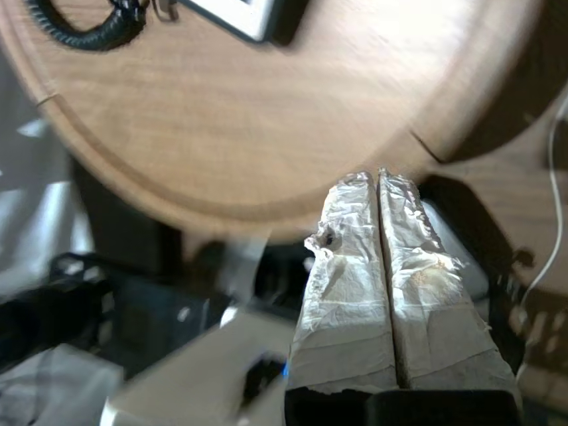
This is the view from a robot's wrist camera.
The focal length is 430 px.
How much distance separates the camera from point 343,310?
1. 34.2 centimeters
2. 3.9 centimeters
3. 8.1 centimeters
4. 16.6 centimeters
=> 3
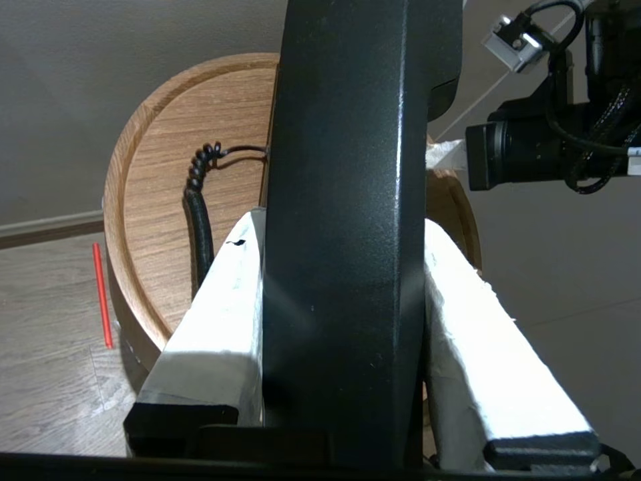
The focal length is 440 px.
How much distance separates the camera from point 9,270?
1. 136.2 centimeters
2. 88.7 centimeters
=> 2
